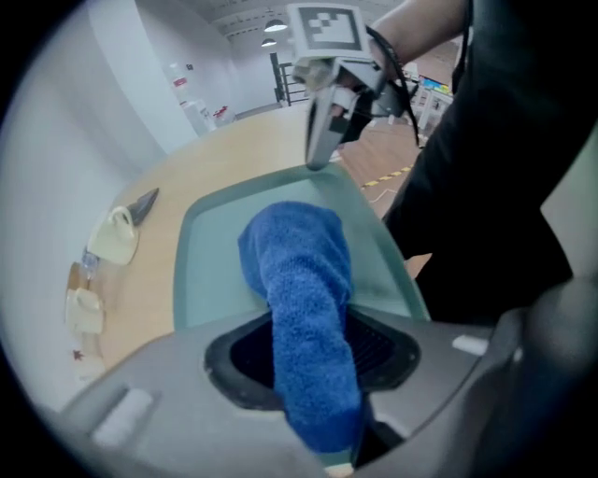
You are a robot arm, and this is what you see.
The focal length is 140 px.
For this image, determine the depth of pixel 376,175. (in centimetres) It's roughly 111.9 cm from the lens.
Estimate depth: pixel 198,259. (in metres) Pixel 198,259 sits about 0.147 m away.
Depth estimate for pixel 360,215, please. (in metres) Pixel 360,215 sits about 0.146 m away.
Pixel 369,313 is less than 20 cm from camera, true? Yes
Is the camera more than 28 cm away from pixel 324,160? No
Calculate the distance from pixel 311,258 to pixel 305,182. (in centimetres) Around 12.7 cm, point to point.
